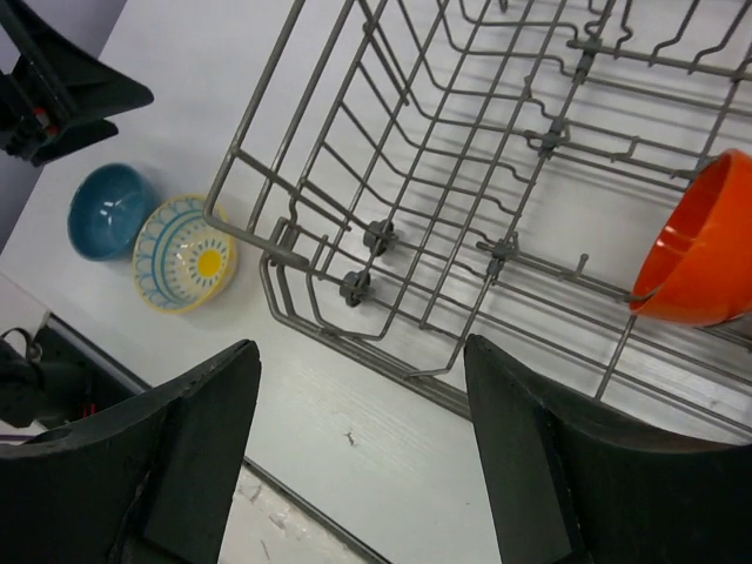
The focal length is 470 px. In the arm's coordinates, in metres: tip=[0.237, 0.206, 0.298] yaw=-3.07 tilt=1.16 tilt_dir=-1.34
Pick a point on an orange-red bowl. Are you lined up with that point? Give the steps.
Orange-red bowl: at (699, 253)
Going straight down, the gripper lands at: (478, 382)
Gap right in the picture ~ 0.139 m
Gap up in the picture ~ 0.058 m
Picture right, in the arm's axes = (cos(yaw), sin(yaw)) = (cos(-3.07), sin(-3.07)) = (-0.997, -0.072)
Picture up, in the arm's axes = (-sin(yaw), cos(yaw)) = (0.072, -0.997)
Move = gap right * picture right + gap up * picture up = 0.139 * (-0.997, -0.072) + 0.058 * (0.072, -0.997) = (-0.134, -0.068) m
Goal = tip + move = (0.237, 0.206) + (-0.134, -0.068) = (0.103, 0.138) m
Length of the move = sqrt((-0.134)**2 + (-0.068)**2) = 0.150 m
Lined up (within 0.02 m)? 0.150 >= 0.02, so no
